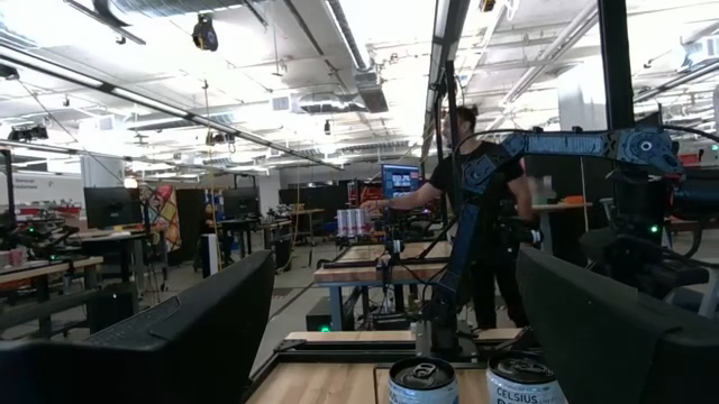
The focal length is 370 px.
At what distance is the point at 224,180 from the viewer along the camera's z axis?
5.496 m

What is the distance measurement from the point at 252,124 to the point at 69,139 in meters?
2.583

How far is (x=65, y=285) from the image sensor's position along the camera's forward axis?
3.386 m

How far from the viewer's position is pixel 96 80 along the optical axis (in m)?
3.926

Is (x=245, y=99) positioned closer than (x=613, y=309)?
No

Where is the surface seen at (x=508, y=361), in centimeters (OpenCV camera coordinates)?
(12.1, 13.0, 29.9)

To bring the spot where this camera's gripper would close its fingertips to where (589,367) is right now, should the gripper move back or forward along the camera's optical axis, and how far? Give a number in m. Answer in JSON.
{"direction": "back", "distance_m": 0.033}

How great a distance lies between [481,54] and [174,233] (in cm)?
437.3

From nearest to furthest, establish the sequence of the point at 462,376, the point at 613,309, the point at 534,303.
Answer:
the point at 613,309 → the point at 534,303 → the point at 462,376

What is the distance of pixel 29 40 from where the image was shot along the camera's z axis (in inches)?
120.84

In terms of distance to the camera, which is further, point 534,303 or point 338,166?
point 338,166

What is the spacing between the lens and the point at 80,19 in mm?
2822

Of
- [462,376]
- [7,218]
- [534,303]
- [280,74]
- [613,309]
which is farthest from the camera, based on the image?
[280,74]

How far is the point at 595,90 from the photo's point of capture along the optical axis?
160.51 inches

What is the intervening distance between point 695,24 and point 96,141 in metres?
7.381

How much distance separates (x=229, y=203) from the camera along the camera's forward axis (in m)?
5.230

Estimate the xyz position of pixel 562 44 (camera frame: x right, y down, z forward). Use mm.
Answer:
(2107, -1692, 3793)

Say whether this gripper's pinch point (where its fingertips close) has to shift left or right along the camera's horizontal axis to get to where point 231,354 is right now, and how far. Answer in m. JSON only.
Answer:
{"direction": "left", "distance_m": 0.038}

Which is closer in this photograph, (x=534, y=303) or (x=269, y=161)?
(x=534, y=303)

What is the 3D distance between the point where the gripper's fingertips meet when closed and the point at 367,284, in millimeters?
1635

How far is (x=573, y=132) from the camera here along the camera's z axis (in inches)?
23.29

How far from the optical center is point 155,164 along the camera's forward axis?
542.6 cm

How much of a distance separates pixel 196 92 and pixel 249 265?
553.9cm

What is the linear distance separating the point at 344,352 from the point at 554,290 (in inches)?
30.34

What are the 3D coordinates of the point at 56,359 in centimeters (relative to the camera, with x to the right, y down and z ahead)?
(-3.4, 1.7, 4.0)

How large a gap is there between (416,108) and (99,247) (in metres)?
4.383

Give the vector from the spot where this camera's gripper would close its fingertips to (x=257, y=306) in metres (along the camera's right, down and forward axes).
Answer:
(-0.036, 0.007, -0.018)
